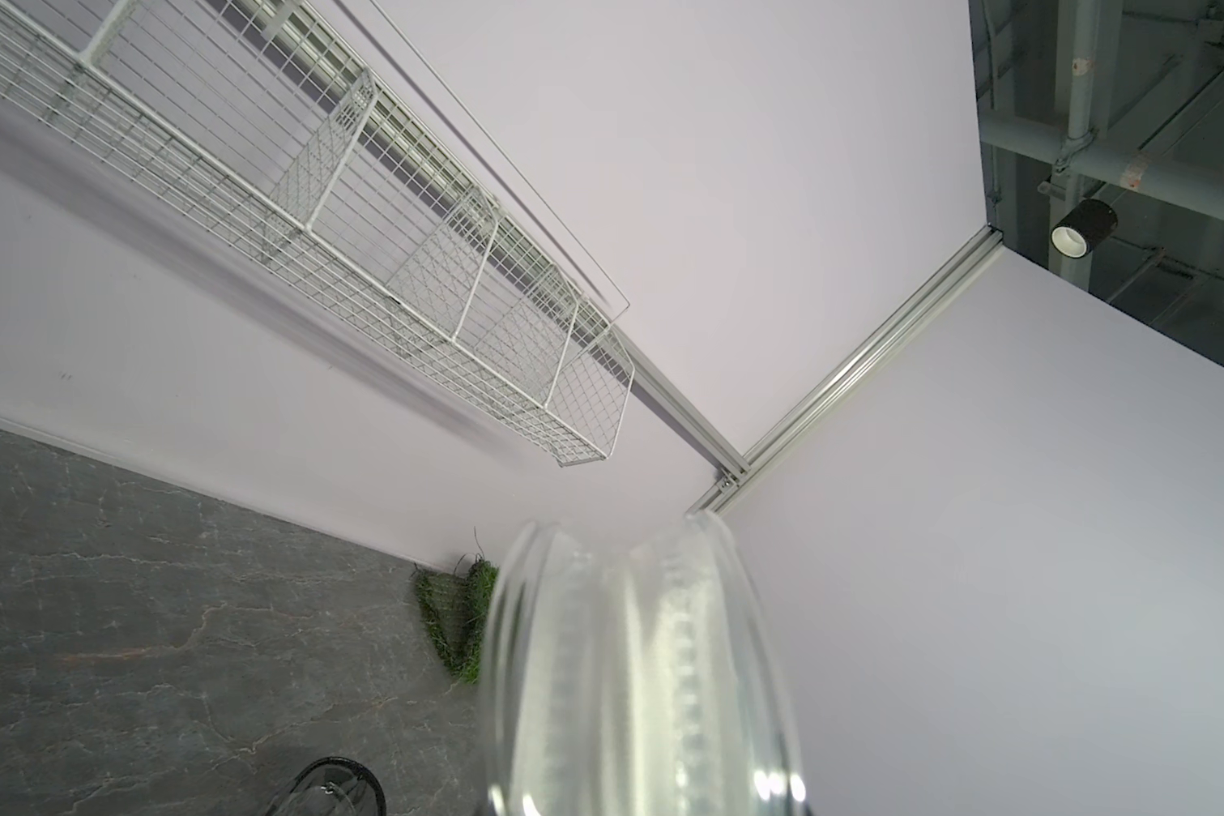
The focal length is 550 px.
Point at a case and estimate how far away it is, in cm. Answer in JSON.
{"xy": [639, 740], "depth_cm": 6.6}
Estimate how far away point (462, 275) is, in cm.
56.1
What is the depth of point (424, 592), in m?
0.692
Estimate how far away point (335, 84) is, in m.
0.425
